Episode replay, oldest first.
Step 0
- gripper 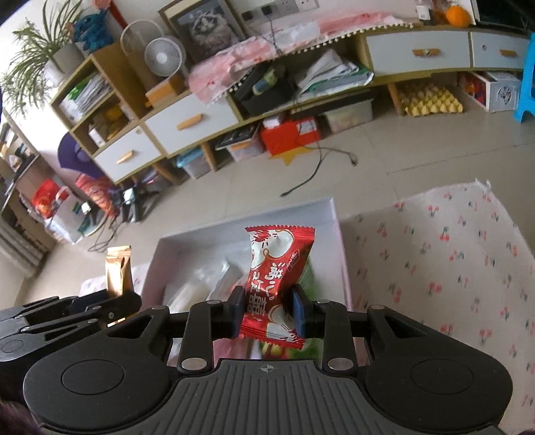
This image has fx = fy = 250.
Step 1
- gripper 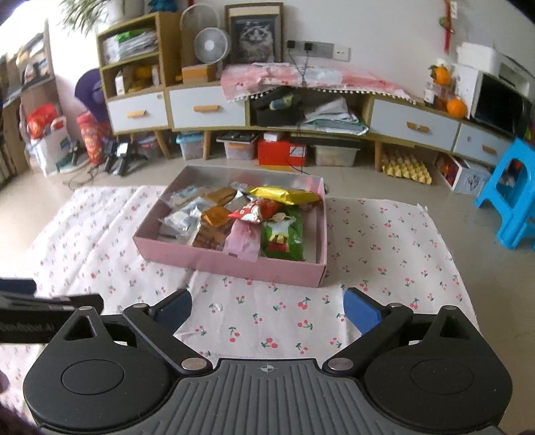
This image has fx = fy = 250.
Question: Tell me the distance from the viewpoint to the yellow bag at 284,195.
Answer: approximately 32.6 cm

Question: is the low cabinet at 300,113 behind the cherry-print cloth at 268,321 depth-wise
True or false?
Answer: true

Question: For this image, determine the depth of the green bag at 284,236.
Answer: approximately 30.5 cm

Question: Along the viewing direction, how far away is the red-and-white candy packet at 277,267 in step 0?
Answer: approximately 13.6 cm

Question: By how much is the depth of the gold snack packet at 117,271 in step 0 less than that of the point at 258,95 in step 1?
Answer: 76.3 cm

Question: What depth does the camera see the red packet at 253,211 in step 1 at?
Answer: approximately 31.2 cm

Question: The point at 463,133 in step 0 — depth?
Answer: approximately 68.8 cm

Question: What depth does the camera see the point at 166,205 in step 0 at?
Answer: approximately 115.2 cm

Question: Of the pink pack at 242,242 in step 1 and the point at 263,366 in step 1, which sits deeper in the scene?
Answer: the pink pack at 242,242 in step 1

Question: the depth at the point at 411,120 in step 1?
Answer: approximately 90.5 cm

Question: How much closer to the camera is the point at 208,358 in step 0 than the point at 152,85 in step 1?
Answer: 98.3 cm

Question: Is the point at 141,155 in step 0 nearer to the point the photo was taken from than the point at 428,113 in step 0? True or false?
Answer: false

